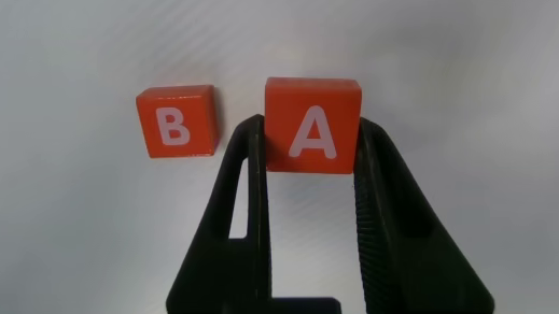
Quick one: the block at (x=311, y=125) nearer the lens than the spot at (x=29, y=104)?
Yep
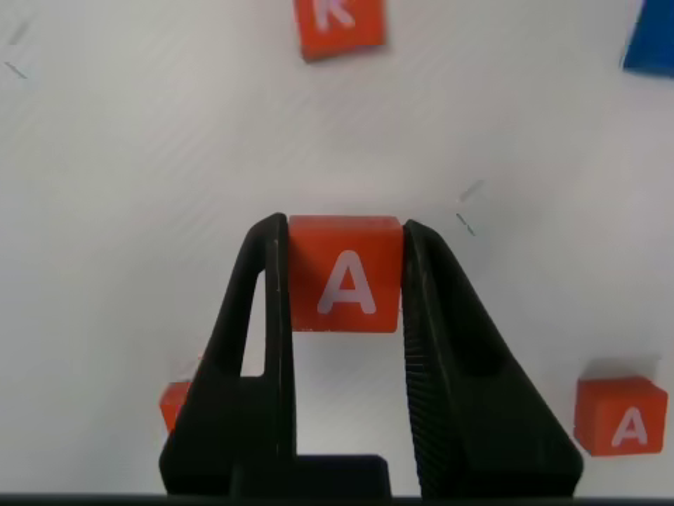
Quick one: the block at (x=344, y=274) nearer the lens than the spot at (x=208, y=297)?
Yep
